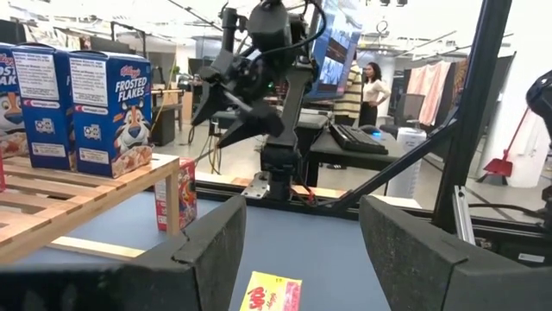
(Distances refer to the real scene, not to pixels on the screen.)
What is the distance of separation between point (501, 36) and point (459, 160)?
0.230 m

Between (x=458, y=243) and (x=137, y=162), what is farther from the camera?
(x=137, y=162)

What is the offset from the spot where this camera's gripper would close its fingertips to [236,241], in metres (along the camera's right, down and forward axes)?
(-0.024, 0.008, -0.019)

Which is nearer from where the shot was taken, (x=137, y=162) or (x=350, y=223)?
(x=137, y=162)

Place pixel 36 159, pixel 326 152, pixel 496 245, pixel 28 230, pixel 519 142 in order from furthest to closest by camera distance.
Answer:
pixel 519 142 → pixel 326 152 → pixel 496 245 → pixel 36 159 → pixel 28 230

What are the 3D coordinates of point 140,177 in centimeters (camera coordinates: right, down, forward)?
(-15.1, 2.1, 30.3)

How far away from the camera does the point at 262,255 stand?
0.467m

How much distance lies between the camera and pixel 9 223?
0.619ft

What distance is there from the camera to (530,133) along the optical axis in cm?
340.1

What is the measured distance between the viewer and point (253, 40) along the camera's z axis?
0.409 meters

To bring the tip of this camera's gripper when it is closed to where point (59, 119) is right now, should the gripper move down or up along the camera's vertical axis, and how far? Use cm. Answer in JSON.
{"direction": "up", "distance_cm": 5.7}

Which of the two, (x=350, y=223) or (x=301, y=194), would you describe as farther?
(x=301, y=194)

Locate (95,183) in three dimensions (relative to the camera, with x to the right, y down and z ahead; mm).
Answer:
(-177, 25, 268)

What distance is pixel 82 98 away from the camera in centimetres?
26.8

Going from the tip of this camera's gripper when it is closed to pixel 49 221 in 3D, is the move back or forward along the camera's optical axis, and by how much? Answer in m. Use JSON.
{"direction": "forward", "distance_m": 0.091}

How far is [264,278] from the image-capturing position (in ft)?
0.735

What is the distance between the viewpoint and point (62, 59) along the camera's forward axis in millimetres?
264

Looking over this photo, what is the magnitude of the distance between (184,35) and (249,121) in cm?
477.1

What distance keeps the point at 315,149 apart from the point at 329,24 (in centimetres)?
43.3

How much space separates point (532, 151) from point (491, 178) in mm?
536

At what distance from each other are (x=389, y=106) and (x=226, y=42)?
3.791 meters

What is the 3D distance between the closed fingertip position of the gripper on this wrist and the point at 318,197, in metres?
0.591

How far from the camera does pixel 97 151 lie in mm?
280

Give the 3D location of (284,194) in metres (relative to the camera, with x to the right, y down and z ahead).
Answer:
(0.013, 0.084, 0.641)

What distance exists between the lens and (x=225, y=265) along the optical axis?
8.0 cm

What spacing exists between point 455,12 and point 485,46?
440.6 centimetres

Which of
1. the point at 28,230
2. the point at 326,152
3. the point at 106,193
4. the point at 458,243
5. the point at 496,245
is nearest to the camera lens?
the point at 458,243
